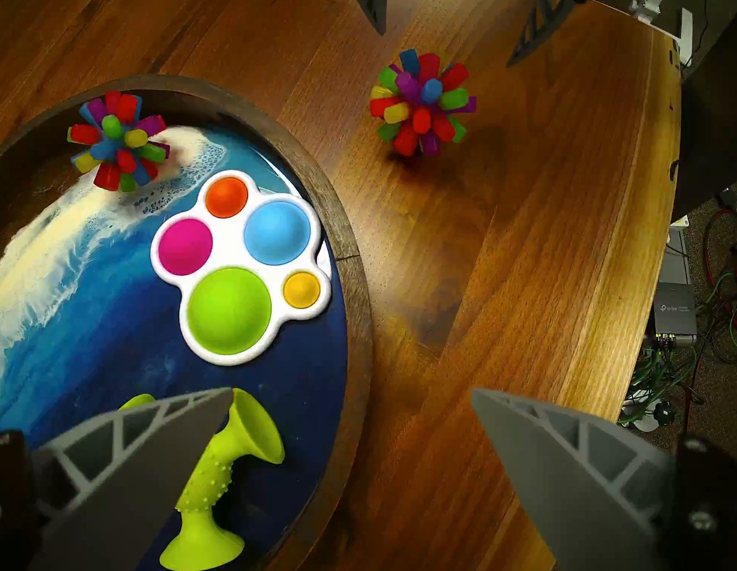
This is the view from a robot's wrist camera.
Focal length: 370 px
Q1. Less than 0.2 meters from the camera: is that where point (607, 72) is? True or false?
A1. false

Q2. Point to a grey box, then give the depth in m.
A2. (673, 318), 0.629 meters

